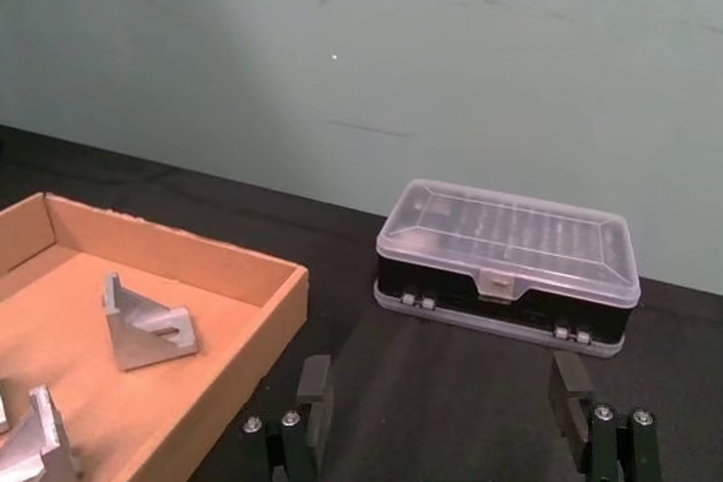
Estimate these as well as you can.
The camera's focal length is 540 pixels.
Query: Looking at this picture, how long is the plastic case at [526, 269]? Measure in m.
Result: 0.152 m
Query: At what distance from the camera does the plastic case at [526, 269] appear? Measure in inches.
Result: 12.3 in
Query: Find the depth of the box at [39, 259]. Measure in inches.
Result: 14.1 in
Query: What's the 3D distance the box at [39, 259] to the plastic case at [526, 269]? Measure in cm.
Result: 31.7 cm
